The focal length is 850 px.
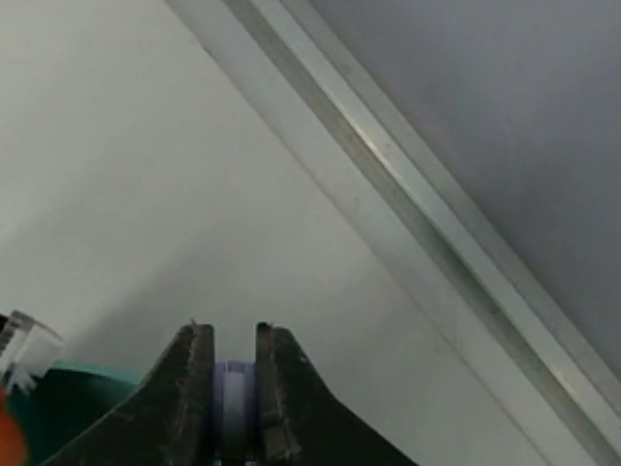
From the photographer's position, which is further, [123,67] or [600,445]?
[600,445]

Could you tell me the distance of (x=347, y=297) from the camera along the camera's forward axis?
31.8cm

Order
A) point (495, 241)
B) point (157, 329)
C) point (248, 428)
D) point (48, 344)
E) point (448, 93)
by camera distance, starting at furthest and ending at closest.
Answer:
point (495, 241) → point (448, 93) → point (157, 329) → point (48, 344) → point (248, 428)

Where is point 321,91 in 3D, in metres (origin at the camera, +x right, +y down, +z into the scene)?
(0.004, -0.058, 0.350)

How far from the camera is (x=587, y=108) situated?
0.921ft

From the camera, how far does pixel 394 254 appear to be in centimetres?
33.0

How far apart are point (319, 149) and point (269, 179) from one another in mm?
29

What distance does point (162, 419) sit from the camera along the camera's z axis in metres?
0.10

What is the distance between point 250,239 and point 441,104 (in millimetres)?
99

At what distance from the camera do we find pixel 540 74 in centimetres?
28.9

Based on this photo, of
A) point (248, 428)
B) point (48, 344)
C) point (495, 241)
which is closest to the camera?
point (248, 428)

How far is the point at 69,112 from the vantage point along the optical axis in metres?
0.31

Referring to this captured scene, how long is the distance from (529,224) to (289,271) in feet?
0.34

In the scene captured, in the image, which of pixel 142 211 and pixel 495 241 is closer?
pixel 142 211

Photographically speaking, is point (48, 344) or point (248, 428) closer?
point (248, 428)

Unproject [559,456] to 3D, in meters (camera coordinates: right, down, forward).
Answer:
(0.093, 0.084, 0.328)

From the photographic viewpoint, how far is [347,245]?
321 millimetres

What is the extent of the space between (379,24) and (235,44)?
59 mm

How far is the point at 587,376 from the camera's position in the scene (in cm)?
35.0

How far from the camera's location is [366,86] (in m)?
0.36

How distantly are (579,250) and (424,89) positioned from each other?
0.09 m

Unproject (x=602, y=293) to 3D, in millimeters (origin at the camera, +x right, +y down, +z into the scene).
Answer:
(113, 23, 342)

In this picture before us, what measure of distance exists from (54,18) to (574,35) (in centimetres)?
18.8
